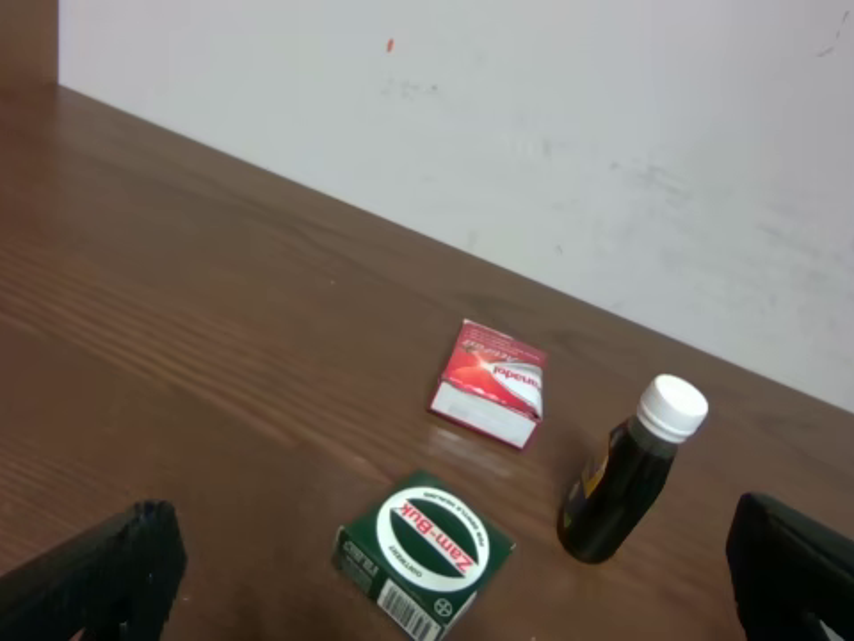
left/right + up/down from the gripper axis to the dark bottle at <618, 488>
Right 9.1 centimetres and down 13.6 centimetres.
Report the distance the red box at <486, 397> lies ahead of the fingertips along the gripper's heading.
23.7 centimetres.
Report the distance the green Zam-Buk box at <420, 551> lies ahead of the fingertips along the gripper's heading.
11.6 centimetres.
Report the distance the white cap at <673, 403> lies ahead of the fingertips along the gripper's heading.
16.1 centimetres.
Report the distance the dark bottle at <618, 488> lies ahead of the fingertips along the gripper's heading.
15.9 centimetres.
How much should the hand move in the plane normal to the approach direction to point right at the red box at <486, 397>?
Right 2.7 centimetres and down 13.2 centimetres.
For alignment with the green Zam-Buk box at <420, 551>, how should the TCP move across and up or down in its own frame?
Left 1.0 centimetres and down 13.3 centimetres.
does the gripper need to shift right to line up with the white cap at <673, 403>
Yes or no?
Yes.
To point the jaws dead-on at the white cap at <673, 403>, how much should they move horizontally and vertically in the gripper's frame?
Right 11.1 centimetres and down 8.5 centimetres.
